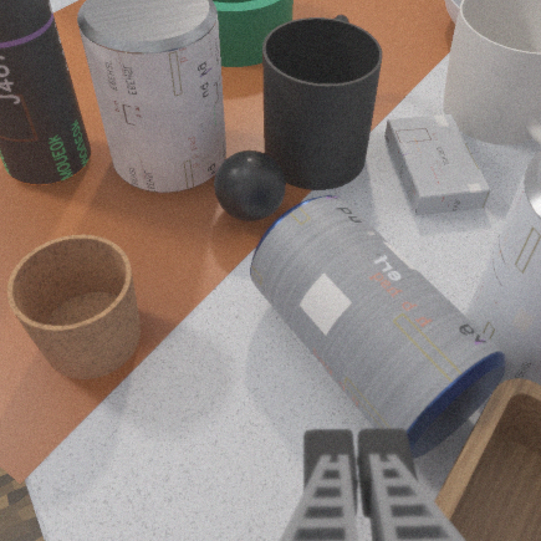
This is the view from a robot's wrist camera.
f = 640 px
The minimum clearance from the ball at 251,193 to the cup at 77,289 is 7.4 cm.
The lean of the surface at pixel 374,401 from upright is 18 degrees.
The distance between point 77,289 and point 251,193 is 10.6 cm.
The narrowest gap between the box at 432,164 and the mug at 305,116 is 1.7 cm.
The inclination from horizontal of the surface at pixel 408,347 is 22 degrees.
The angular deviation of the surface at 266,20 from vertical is 0 degrees.
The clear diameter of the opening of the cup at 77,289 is 5.0 cm.
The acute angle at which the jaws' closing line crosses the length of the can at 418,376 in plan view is 53 degrees.
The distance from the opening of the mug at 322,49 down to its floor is 7.9 cm.
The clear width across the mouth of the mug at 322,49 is 6.7 cm.
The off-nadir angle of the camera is 37 degrees.
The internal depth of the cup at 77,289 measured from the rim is 4.2 cm.
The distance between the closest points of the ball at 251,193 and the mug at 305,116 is 1.1 cm.
